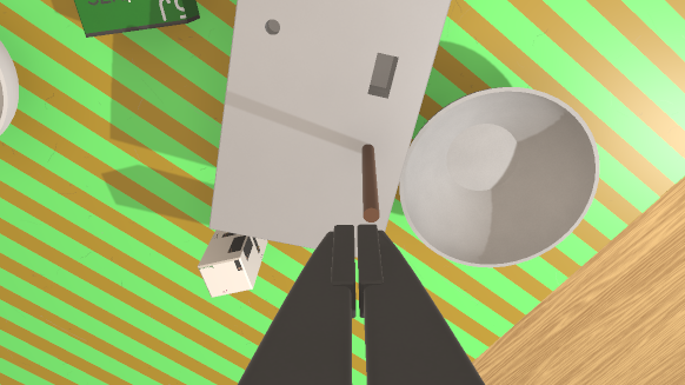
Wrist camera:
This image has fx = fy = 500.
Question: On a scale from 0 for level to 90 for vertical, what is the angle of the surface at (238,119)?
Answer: 0 degrees

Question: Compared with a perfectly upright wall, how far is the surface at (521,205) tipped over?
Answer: 44 degrees

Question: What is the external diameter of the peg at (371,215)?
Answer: 0.6 cm

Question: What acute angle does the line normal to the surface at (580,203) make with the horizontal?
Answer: 20 degrees

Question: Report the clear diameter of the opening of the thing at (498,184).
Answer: 10.1 cm

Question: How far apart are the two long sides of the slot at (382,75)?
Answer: 0.9 cm

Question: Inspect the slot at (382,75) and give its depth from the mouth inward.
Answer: 1.8 cm

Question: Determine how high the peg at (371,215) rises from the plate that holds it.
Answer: 6.3 cm

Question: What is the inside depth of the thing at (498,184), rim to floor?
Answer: 3.7 cm

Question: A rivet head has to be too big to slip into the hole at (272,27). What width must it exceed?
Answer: 0.6 cm

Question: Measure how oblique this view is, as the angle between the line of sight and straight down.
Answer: 26 degrees

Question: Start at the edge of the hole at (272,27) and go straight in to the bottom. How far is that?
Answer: 0.9 cm

